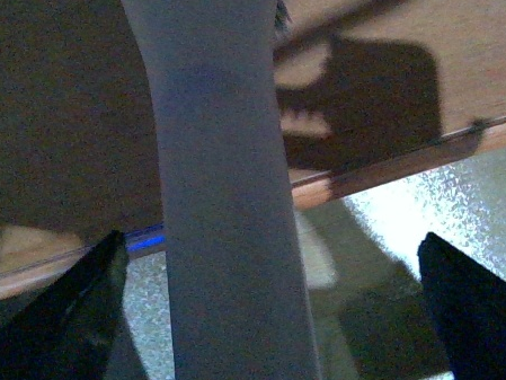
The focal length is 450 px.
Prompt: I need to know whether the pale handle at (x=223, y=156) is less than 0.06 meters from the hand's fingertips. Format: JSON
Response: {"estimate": true}

